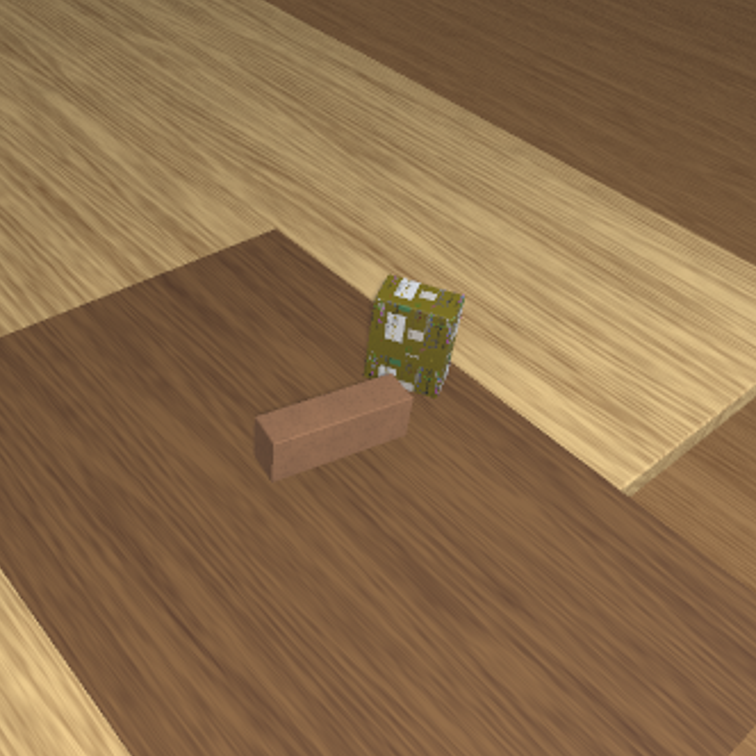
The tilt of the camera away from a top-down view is 48 deg.
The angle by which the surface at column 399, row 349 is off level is 90 deg.
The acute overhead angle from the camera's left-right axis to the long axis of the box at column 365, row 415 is 31 deg.
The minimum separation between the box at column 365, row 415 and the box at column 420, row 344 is 1 in.
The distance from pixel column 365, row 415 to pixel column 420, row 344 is 3 in.
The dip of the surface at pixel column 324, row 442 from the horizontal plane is 90 deg.
